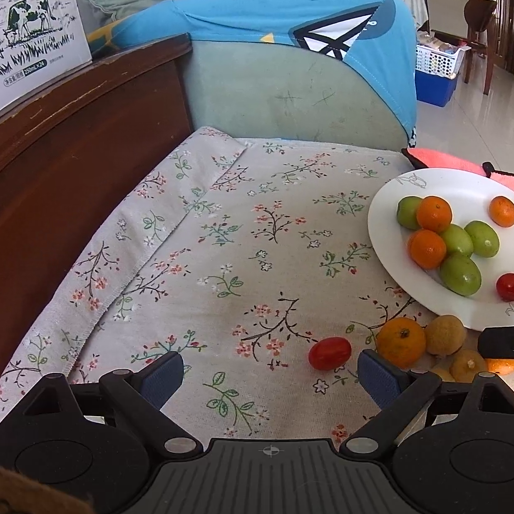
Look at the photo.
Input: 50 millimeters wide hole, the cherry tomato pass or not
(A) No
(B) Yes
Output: B
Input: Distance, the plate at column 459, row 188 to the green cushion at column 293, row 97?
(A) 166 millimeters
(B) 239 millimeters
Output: B
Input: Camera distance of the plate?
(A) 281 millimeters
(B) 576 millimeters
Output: A
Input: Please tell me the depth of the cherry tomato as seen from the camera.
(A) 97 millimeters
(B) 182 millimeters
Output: B
